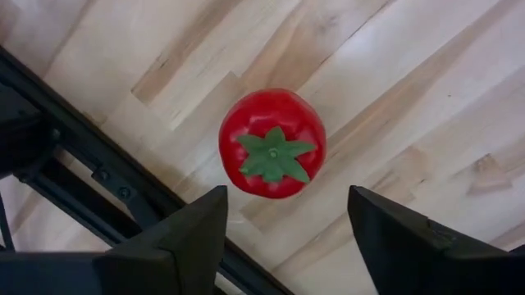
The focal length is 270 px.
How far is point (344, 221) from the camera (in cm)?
23.4
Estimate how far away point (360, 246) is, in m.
0.095
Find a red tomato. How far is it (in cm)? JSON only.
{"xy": [272, 136], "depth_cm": 14.4}
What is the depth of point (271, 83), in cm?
19.4
